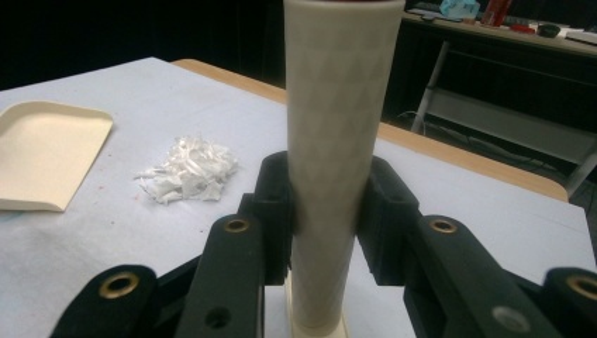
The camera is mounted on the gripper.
What's the camera depth reading for the point at [276, 107]?
[A] 52 cm
[B] 11 cm
[C] 19 cm
[D] 31 cm
[A] 52 cm
Range to the point at [431, 97]?
[A] 244 cm
[B] 159 cm
[B] 159 cm
Which is closest to the camera between the point at [396, 231] and the point at [311, 271]?
[A] the point at [311, 271]
[B] the point at [396, 231]
[B] the point at [396, 231]
Distance of the point at [78, 203] from the lens?
[A] 30 cm
[B] 52 cm
[A] 30 cm
Checking: how far is the point at [80, 285] from my camera right now?
[A] 6 cm
[B] 12 cm
[C] 23 cm
[D] 45 cm
[C] 23 cm
What depth would a depth sensor at the camera report for the point at [468, 237]?
[A] 7 cm
[B] 12 cm
[C] 4 cm
[D] 2 cm
[A] 7 cm
